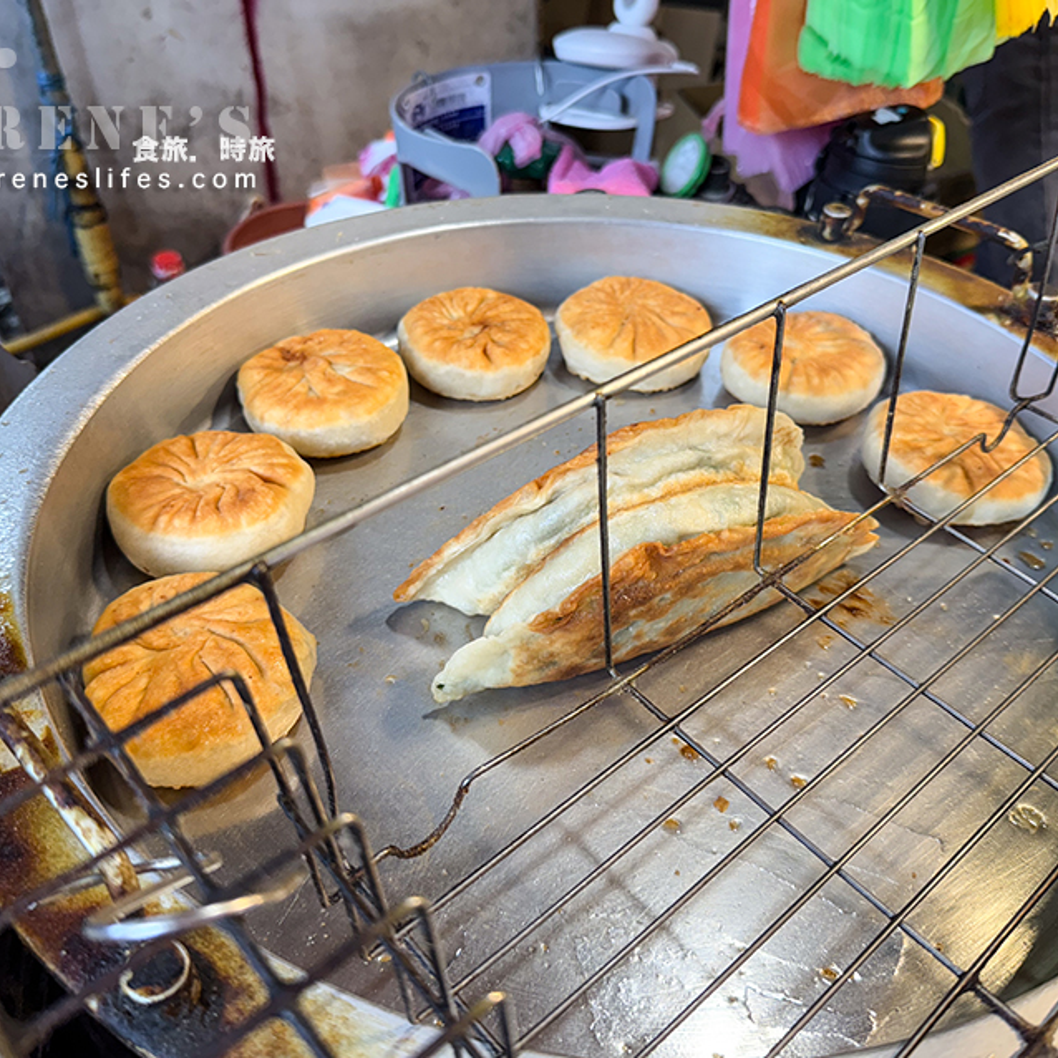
**The round pan-fried bun located at [189, 667] is how far from the camera? Measure in cm.**
~42.6 centimeters

**Is the round pan-fried bun located at [189, 667] more than 6 centimeters in width? Write 1 for yes and 0 for no.**
1

